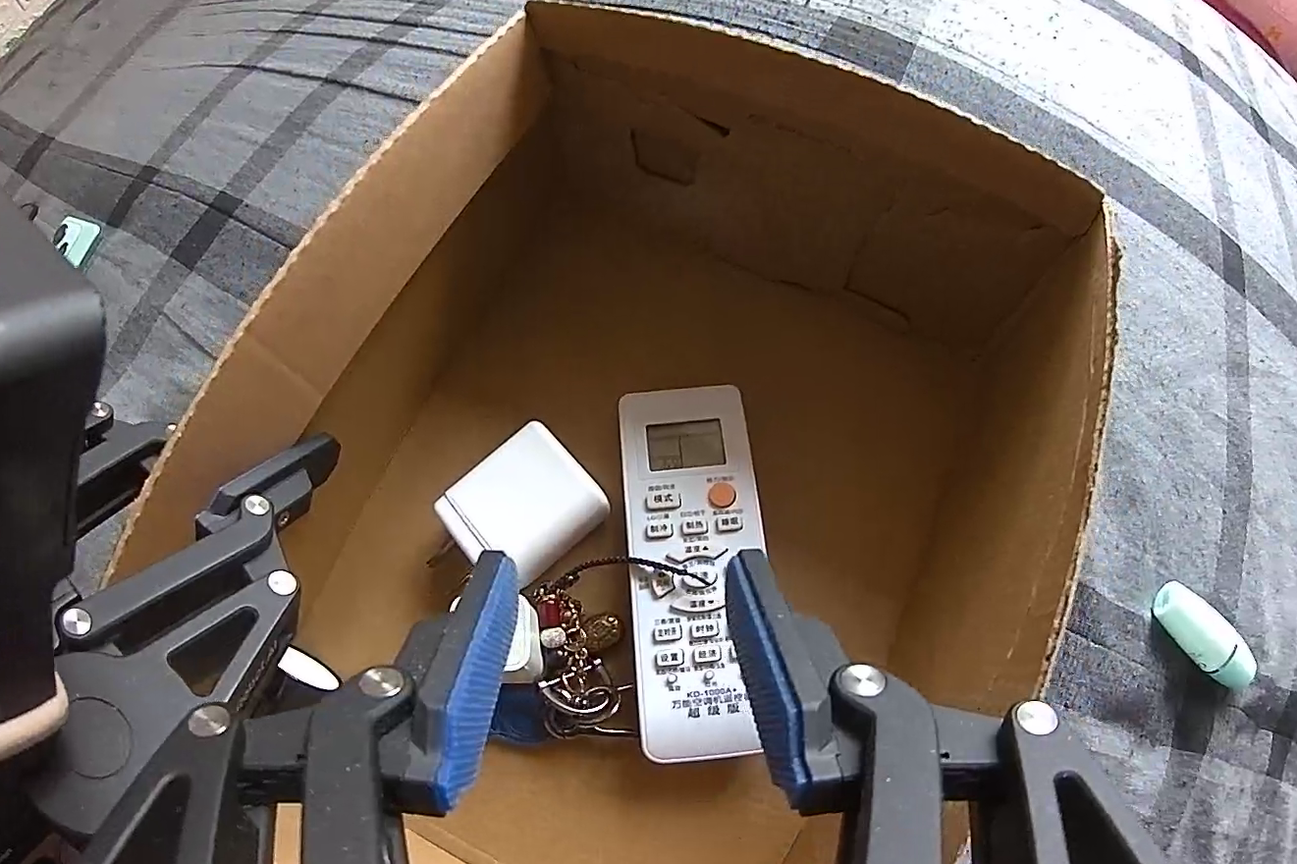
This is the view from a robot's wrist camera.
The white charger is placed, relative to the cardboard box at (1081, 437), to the left in this shot.
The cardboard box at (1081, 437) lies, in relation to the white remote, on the right side of it in the image.
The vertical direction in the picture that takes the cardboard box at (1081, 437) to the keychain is down.
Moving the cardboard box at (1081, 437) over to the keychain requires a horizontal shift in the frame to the left.
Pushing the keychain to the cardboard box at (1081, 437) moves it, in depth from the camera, closer
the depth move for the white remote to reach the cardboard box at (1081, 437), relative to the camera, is closer
